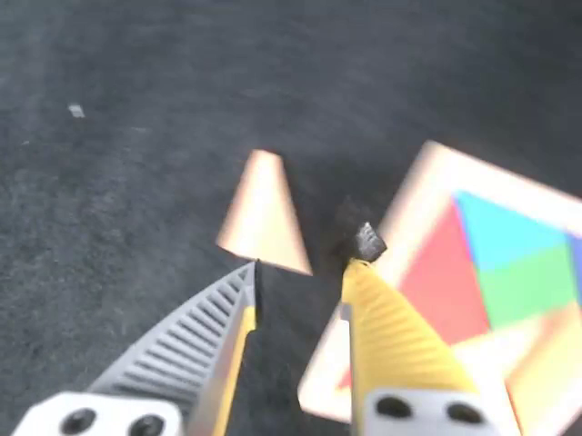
The camera is separated from the spot at (433,191) by 14.1 cm.
The range from the camera to the spot at (455,49) is 12.8 cm.
The camera sees the pale tan triangle near (261,214) at a depth of 14.6 cm.
Of the spot at (48,106) and the spot at (451,318), the more distant from the viewpoint is the spot at (451,318).
From the viewpoint of this photo, the spot at (75,198) is 14.3 cm away.
Looking at the spot at (520,205) and the spot at (304,22), the one further back is the spot at (520,205).
